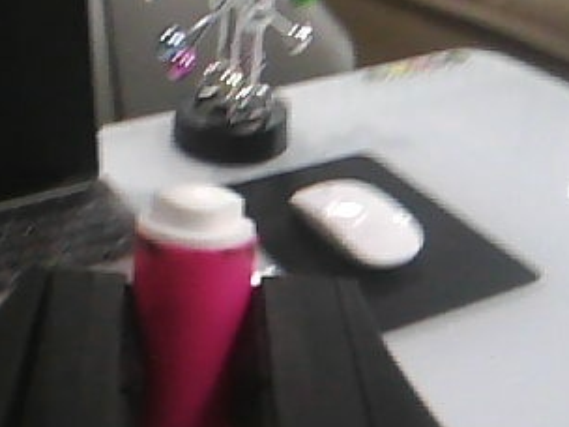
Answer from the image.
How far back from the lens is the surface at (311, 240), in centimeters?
68.0 cm

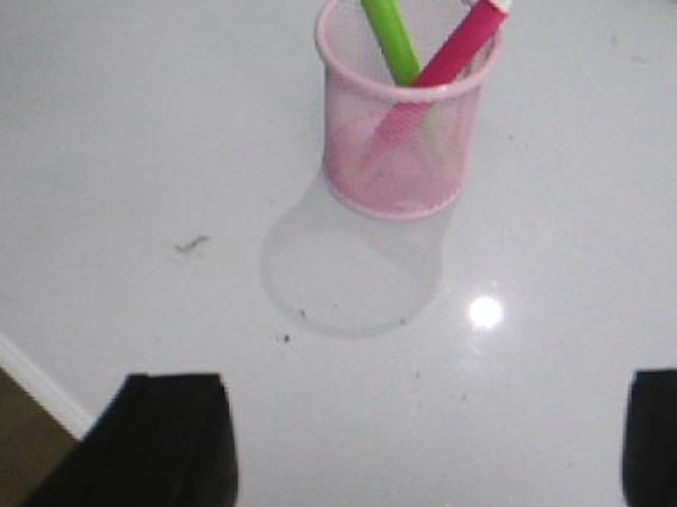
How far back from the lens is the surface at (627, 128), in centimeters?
50.4 cm

